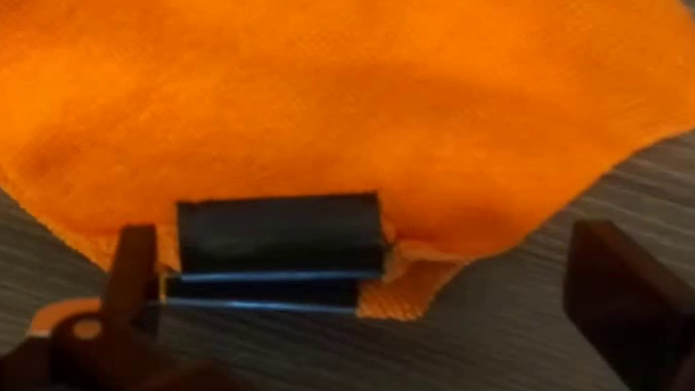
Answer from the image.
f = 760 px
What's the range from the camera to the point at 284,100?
From where the picture was taken, the point at 284,100 is about 19.5 cm away.
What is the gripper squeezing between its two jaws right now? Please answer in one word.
Nothing
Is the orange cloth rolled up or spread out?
Mostly spread out
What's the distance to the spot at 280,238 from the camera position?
Along the camera's viewing axis, the spot at 280,238 is 17.8 cm out.
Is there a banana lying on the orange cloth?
No, there's no banana
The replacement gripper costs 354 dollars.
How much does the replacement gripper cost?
The replacement gripper costs 354 dollars.
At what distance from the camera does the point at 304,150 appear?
The range from the camera to the point at 304,150 is 19.9 cm.
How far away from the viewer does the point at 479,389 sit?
The depth of the point at 479,389 is 22.8 cm.
